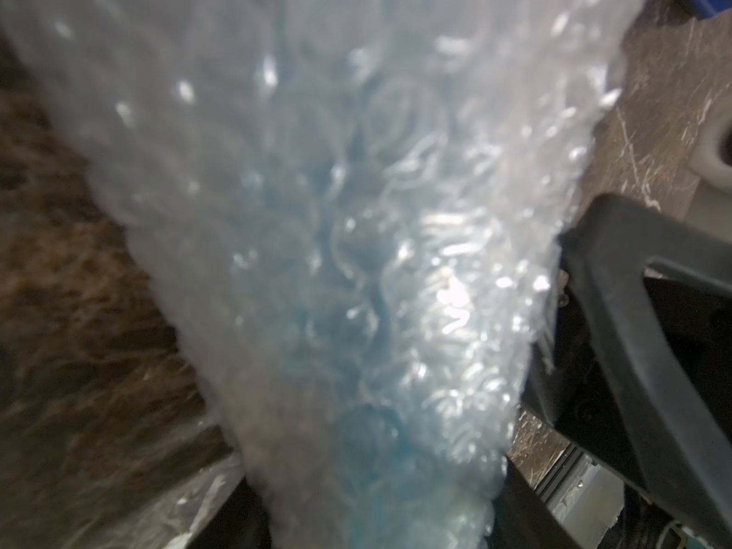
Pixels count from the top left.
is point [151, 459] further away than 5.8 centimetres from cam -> yes
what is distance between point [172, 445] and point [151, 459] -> 0.5 centimetres
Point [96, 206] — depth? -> 6.6 centimetres
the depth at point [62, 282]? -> 6.6 centimetres
